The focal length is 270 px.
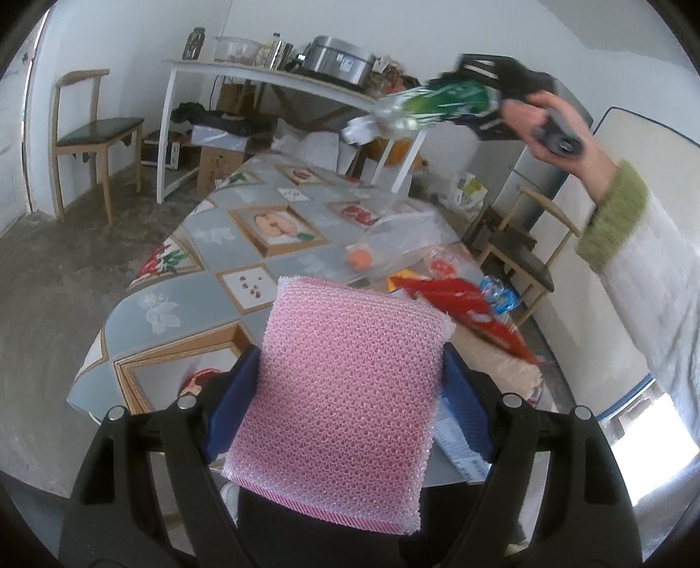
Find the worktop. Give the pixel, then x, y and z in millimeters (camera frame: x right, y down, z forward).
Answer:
[208, 263], at (-166, -24, 287)

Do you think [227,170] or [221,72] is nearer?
[221,72]

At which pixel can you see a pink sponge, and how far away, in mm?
(349, 390), 96 mm

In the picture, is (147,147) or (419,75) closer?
(147,147)

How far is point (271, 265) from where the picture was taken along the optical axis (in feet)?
1.083

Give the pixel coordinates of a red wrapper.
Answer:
(464, 302)

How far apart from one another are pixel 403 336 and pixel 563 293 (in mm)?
1860

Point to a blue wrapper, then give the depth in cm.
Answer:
(499, 296), 43.2 cm

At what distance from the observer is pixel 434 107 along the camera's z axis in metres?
0.291

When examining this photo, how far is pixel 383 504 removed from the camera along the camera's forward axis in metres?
0.076

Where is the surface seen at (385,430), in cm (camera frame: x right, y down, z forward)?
(1.3, 5.4, 8.9)

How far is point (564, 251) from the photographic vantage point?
4.653 feet

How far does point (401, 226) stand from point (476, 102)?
0.207 m

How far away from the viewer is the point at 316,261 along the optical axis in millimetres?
375

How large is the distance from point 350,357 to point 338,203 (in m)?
0.514

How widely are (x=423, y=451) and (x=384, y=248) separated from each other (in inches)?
11.30

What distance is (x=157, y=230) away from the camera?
94.4 centimetres

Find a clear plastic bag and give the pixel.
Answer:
(398, 241)

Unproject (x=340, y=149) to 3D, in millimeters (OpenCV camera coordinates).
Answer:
(-60, -805, 1486)

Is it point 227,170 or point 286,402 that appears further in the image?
point 227,170

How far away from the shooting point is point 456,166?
2.183 metres

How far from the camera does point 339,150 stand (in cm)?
148.9

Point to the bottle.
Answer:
(431, 106)
